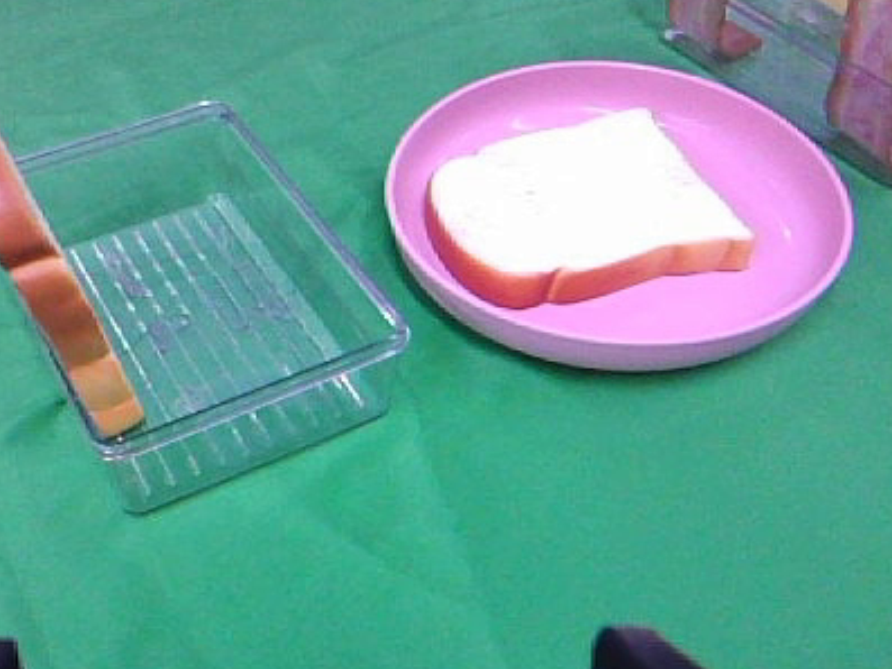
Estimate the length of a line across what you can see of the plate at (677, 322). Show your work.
True span ≈ 20.6 cm
Edges: (389, 215), (852, 215)
Span in the image = 852 − 389 = 463 px
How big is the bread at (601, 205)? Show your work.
True span ≈ 13.4 cm
Edges: (432, 239), (707, 184)
Span in the image = √((707 − 432)² + (239 − 184)²) = 280 px
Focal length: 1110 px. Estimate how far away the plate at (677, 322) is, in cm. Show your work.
Distance = focal length × true span / span in the image = 1110 × 20.6 / 463 = 49.4 cm
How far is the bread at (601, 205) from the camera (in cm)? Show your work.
Distance = focal length × true span / span in the image = 1110 × 13.4 / 280 = 53.1 cm
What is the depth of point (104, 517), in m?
0.44
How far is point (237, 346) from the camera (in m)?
0.50
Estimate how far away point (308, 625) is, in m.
0.41
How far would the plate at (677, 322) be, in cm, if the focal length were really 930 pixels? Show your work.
Distance = focal length × true span / span in the image = 930 × 20.6 / 463 = 41.4 cm
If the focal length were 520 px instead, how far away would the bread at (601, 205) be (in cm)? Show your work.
Distance = focal length × true span / span in the image = 520 × 13.4 / 280 = 24.9 cm
